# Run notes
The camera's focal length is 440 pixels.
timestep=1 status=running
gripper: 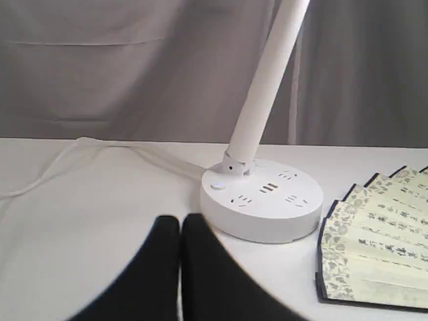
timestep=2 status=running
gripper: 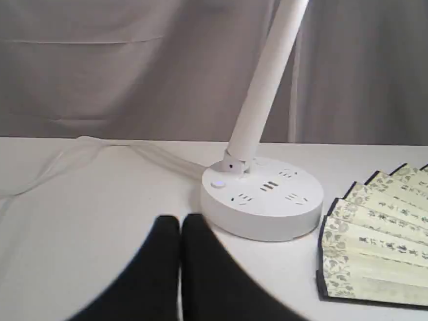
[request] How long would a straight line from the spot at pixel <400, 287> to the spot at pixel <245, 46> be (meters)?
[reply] Roughly 1.098 metres in a straight line.
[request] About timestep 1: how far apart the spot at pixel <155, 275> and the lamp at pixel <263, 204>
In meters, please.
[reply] Straight line: 0.418 metres.
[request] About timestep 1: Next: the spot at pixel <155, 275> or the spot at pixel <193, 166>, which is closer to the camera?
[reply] The spot at pixel <155, 275>.
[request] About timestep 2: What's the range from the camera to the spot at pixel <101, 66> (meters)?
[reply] Maybe 1.415 metres.
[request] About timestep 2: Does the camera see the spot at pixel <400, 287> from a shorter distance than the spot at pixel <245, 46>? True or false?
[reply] True.
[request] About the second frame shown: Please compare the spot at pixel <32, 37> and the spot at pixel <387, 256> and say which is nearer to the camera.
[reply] The spot at pixel <387, 256> is nearer the lens.
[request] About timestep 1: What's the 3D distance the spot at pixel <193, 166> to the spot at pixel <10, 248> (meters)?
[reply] I'd say 0.275 metres.
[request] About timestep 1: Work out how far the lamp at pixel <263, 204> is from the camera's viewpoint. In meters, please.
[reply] I'd say 0.496 metres.
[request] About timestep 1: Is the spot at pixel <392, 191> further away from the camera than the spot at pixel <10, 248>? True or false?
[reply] True.
